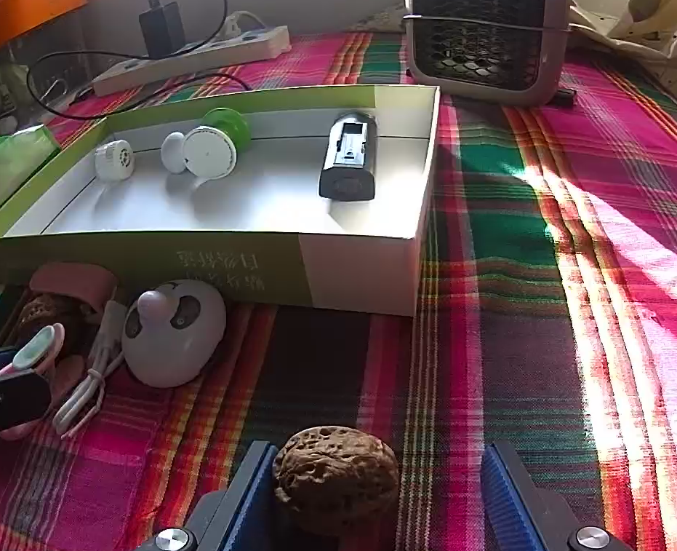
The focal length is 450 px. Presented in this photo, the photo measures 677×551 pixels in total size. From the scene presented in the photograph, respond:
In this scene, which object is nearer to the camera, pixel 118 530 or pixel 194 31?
pixel 118 530

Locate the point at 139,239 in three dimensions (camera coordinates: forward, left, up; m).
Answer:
(0.162, 0.077, 0.016)

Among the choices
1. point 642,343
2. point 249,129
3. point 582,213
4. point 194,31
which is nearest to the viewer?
point 642,343

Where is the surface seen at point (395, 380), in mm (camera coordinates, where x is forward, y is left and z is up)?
(142, -18, -34)

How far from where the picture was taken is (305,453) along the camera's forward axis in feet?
0.324

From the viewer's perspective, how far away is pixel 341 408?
136 mm

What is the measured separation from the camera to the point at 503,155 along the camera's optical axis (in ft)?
0.805

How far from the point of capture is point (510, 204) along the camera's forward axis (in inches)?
8.11

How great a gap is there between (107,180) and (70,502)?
215 millimetres

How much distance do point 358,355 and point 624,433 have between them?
0.307ft

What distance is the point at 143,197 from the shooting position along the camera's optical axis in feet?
0.830

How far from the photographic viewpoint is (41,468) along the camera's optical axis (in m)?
0.129

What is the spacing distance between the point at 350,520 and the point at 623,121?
0.344 meters

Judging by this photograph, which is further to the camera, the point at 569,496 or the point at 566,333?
the point at 566,333

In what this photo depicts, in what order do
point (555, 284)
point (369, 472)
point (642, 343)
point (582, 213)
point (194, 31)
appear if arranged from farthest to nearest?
point (194, 31) > point (582, 213) > point (555, 284) > point (642, 343) > point (369, 472)

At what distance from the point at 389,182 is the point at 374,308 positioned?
0.089 meters

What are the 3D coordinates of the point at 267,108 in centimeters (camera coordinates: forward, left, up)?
(26.7, 4.6, 10.6)

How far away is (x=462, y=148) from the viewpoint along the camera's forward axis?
25.3 cm

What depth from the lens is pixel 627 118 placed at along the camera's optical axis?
292mm

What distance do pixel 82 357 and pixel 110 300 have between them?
2.8cm

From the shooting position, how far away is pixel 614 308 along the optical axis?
15.2 cm

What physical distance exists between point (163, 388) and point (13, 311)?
0.422ft

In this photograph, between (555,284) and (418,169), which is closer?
(555,284)
